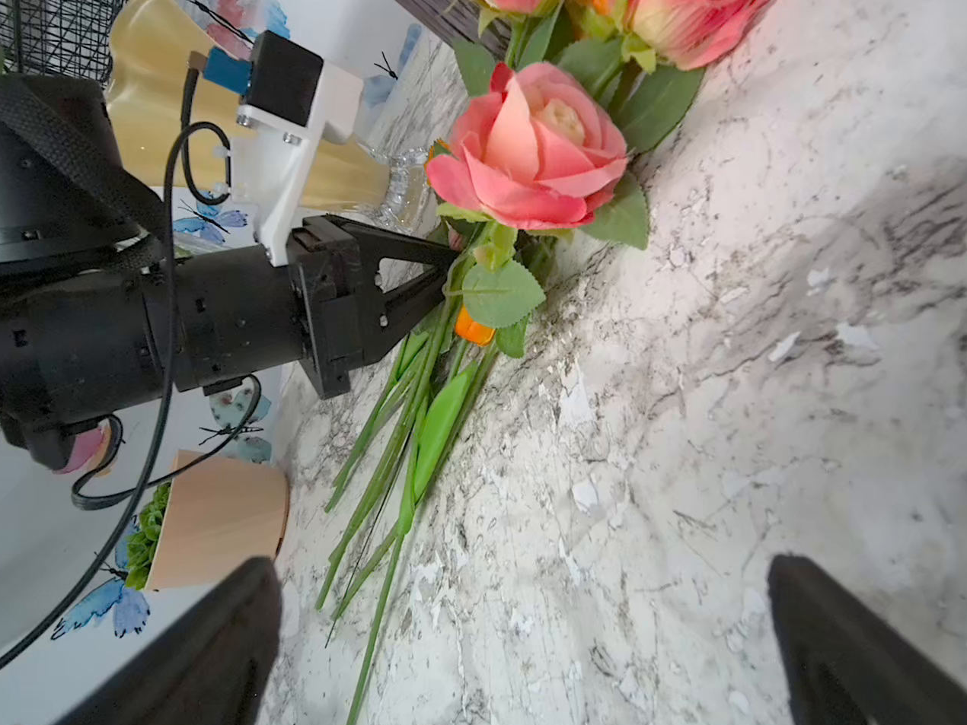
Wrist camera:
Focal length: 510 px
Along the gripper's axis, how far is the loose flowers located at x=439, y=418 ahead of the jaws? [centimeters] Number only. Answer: 18
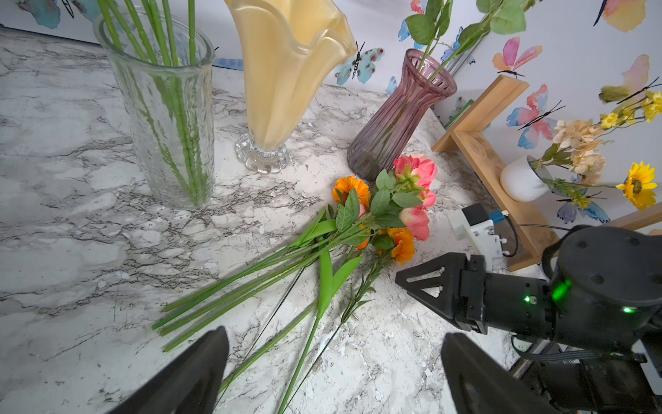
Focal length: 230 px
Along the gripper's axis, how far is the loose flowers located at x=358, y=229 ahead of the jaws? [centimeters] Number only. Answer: 26
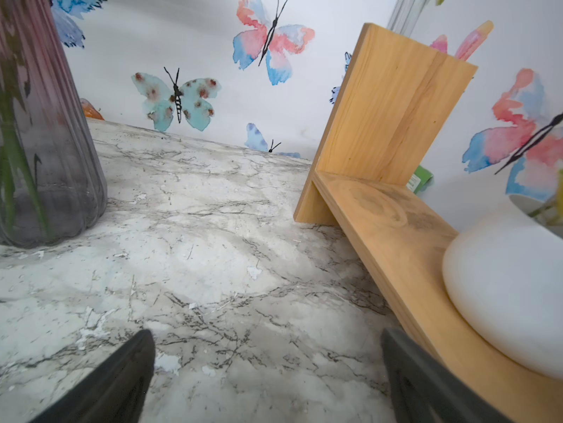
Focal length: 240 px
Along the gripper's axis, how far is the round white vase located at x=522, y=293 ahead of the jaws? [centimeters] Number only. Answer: 4
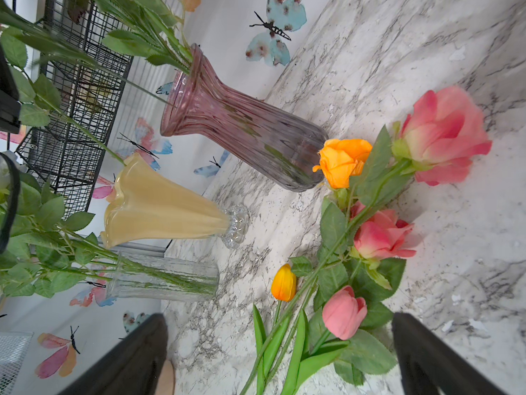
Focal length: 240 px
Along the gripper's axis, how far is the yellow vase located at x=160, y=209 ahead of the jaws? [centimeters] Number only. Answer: 25
